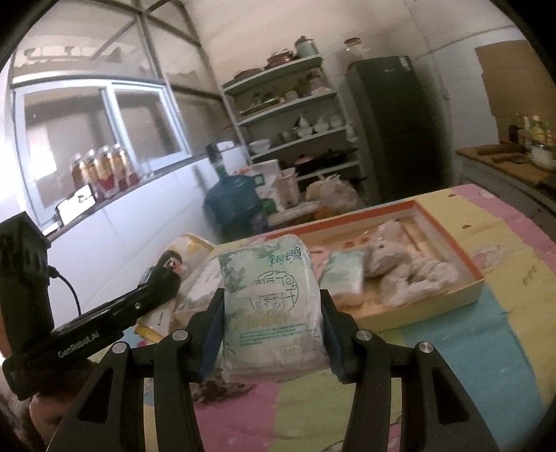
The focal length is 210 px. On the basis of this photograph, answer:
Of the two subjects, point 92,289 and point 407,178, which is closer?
point 92,289

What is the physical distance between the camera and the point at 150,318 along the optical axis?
5.50 inches

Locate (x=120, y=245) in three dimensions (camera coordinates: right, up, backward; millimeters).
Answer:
(-476, -25, -541)

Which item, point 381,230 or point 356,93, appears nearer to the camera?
point 381,230

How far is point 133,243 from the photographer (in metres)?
0.595

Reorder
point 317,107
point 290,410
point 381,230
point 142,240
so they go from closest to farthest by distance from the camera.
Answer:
point 290,410, point 381,230, point 142,240, point 317,107

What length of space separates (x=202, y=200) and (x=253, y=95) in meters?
1.531

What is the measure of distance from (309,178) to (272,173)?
0.690m

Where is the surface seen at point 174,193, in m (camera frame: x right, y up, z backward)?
(-0.438, 0.194, -0.860)

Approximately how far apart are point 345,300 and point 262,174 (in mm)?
1241

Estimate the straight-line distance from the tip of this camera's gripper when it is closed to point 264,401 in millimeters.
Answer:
127

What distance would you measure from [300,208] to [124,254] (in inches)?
32.13

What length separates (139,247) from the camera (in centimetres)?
61.6

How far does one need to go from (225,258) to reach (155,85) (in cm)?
139.3

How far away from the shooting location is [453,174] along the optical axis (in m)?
1.378

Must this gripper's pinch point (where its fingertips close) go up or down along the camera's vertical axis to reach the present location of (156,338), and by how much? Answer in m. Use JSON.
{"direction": "down", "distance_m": 0.041}

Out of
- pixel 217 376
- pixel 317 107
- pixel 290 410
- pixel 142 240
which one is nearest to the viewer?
pixel 290 410

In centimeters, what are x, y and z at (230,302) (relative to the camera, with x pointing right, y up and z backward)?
(-2.2, -3.3, -10.4)

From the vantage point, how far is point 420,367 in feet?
0.168

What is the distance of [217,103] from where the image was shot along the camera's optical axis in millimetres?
1920

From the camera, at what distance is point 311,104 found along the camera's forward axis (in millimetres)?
1796

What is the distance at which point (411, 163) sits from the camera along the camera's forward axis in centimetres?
149.8

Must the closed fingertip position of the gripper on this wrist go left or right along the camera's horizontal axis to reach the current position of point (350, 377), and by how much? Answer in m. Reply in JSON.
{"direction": "right", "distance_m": 0.026}

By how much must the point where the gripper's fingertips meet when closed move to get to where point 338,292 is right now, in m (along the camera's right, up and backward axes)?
(0.072, -0.024, -0.099)

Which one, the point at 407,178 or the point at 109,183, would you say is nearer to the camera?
the point at 109,183

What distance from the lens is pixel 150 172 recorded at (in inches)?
29.21

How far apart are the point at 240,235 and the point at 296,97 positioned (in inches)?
61.13
